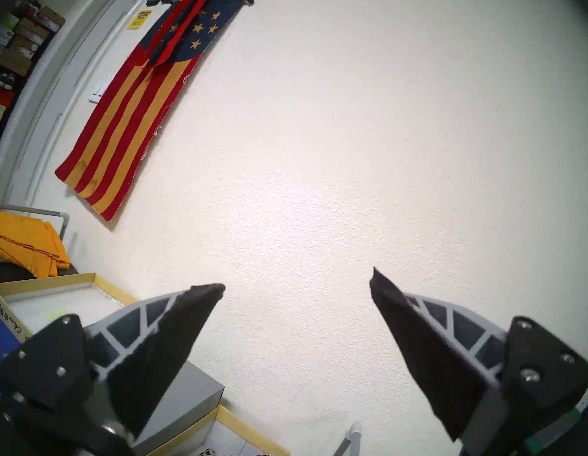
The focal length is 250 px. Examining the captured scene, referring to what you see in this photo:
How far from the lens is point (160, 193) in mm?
554

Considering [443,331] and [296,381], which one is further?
[296,381]

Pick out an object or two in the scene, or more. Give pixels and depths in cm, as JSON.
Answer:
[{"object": "box", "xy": [256, 441], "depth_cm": 35.8}]

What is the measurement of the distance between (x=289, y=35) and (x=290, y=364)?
0.717 meters

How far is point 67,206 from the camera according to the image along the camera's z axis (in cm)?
66.1

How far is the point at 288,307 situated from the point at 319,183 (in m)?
0.237

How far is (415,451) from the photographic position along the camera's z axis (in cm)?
34.1

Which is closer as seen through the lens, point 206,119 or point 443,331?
point 443,331

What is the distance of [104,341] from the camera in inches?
2.41

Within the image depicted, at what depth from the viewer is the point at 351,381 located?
0.390 metres

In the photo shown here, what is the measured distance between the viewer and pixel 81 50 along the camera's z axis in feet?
3.746

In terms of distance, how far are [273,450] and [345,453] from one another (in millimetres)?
125

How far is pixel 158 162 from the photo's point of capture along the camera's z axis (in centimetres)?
57.1

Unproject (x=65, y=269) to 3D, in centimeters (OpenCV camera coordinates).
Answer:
(-54.6, 10.1, 49.5)

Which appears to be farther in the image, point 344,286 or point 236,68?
point 236,68

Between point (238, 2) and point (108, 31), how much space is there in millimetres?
1371

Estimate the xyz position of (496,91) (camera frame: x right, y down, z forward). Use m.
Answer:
(0.394, -0.265, 0.390)

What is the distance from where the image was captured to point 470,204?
381 millimetres
